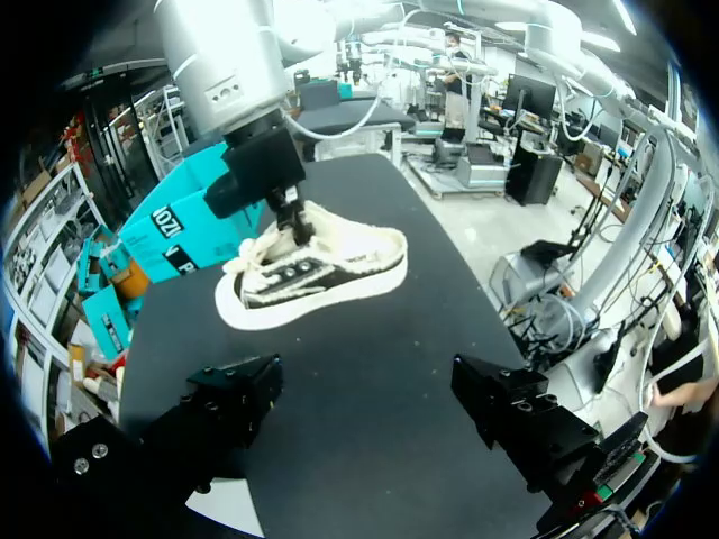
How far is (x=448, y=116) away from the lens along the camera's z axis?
223.2cm

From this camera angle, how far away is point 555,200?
1894 mm

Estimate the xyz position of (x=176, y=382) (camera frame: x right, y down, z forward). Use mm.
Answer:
(-291, 163, 251)

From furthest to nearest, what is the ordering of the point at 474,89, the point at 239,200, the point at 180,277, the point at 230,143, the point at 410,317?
the point at 474,89 → the point at 180,277 → the point at 410,317 → the point at 239,200 → the point at 230,143

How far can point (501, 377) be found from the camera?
6.8cm

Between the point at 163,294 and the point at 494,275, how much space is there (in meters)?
1.263

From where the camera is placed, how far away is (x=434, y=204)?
5.842 ft

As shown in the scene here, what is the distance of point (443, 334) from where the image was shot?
29.7 cm

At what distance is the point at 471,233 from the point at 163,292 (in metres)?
1.703

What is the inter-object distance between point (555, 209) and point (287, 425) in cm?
267.8

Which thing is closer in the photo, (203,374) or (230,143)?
(203,374)

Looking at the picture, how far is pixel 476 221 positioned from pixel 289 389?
1.754 m

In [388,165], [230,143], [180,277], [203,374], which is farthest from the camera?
[388,165]

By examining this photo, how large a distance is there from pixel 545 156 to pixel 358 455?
2.250 m

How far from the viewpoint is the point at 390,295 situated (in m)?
0.344

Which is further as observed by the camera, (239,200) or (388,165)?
(388,165)

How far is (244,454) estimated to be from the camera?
19.7cm

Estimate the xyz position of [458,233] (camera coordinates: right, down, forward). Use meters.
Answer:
(0.644, -0.302, 1.552)

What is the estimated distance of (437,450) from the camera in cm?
20.0

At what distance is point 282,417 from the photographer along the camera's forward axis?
0.766 ft

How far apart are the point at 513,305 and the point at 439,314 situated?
2.788 feet

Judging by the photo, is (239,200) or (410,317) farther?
(410,317)

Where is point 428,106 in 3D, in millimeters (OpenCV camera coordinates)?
(1031, -2825, 3107)
